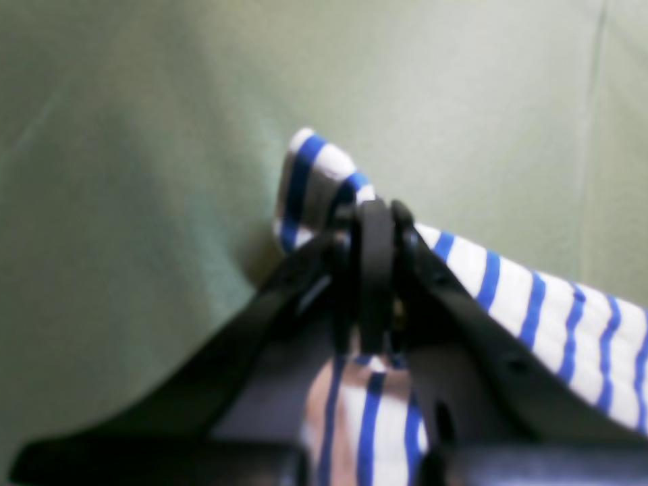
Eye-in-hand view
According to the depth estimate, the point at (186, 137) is 17cm from the camera.
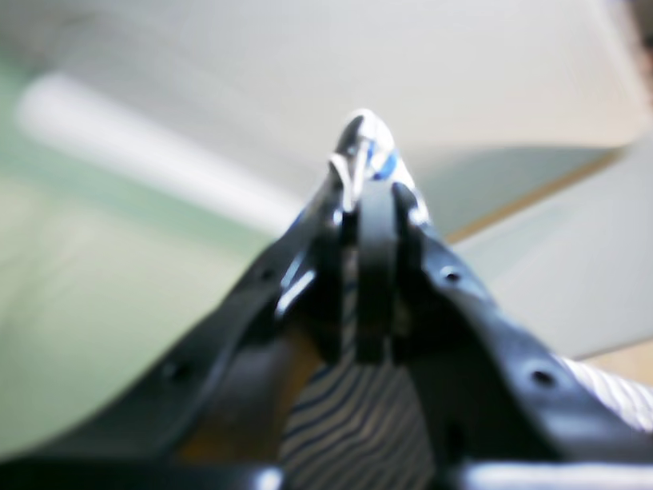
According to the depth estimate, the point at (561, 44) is 49cm from the camera.
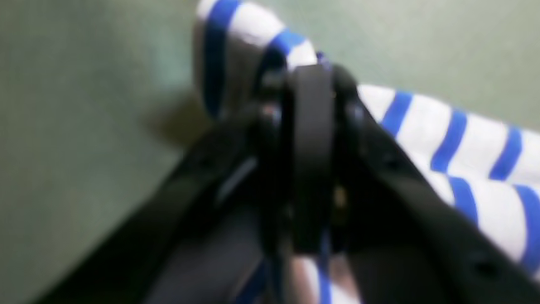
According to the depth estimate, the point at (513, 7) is 18cm from the camera.
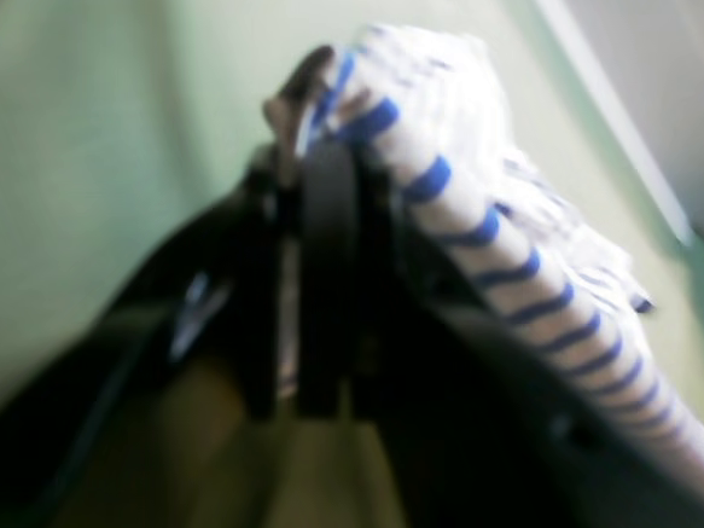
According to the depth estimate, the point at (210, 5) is 36cm from the camera.
